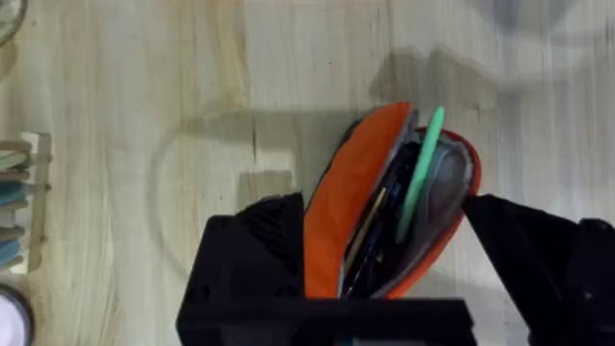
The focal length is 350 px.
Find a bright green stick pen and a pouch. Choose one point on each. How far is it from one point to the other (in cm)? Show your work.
Bright green stick pen: pixel (422, 168), depth ≈ 27.8 cm
Pouch: pixel (385, 208), depth ≈ 28.7 cm
Difference across the image ≈ 4.2 cm
Depth difference = 28.7 - 27.8 = 0.9 cm
Straight-line distance = √(difference across the image² + depth difference²) = √(4.2² + 0.9²) = 4.3 cm
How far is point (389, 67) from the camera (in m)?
0.323
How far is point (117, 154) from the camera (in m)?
0.323
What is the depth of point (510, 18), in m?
0.323
